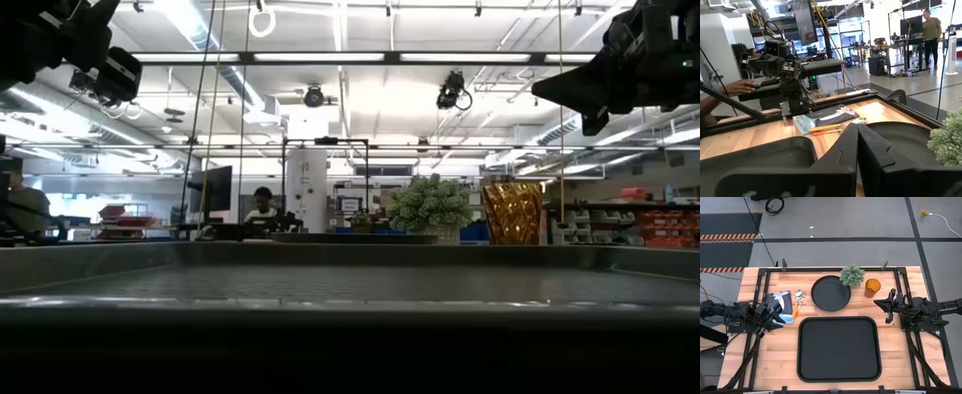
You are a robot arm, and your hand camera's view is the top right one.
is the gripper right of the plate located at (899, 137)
no
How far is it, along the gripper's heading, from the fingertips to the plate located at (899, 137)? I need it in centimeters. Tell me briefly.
The approach-axis offset between the TCP and the plate located at (899, 137) is 31.3 centimeters.
